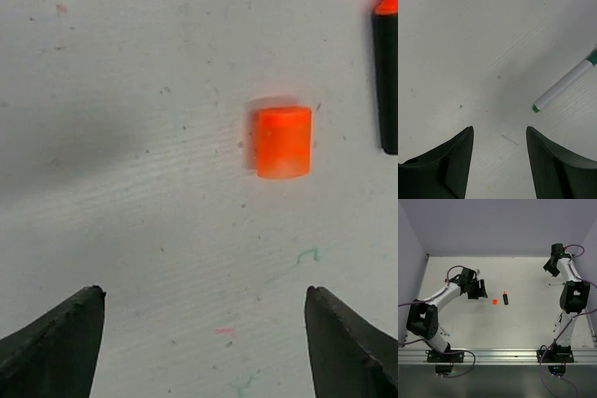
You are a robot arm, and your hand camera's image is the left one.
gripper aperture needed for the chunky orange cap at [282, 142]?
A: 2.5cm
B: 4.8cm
A: 2.5cm
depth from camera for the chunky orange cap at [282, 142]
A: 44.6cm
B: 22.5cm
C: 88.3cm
B: 22.5cm
